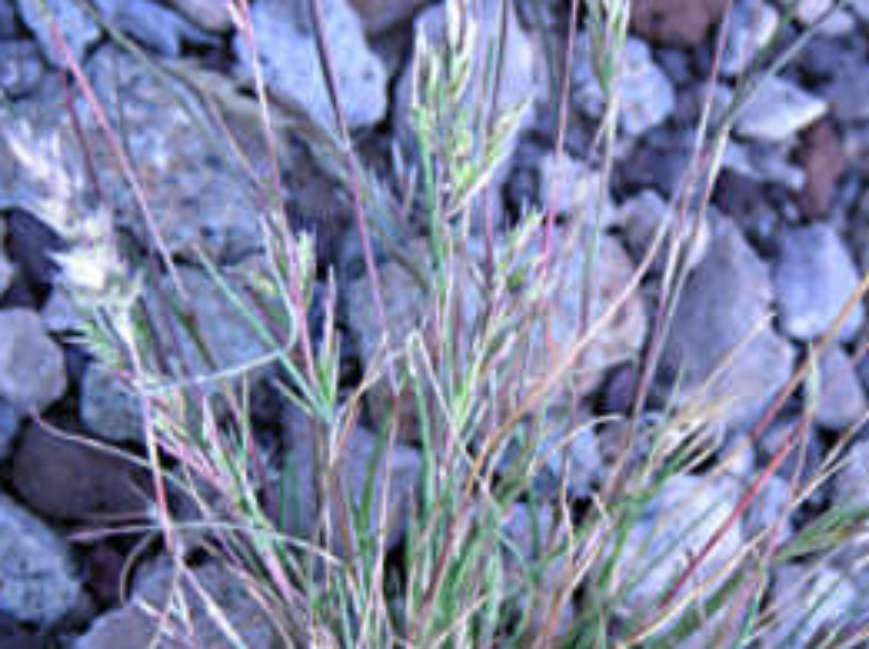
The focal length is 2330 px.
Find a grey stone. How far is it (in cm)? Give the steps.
Location: (727, 331)
Endpoints: (717, 214), (737, 431)
Size in pixels = sqrt((737 - 717)^2 + (431 - 214)^2) = 218 px
Physical size: about 3.3 cm
Distance from the camera = focal length * physical size / size in pixels = 2330 * 3.3 / 218 = 35.3 cm
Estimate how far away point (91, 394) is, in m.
0.334
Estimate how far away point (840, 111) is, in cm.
38.0
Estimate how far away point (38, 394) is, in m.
0.332
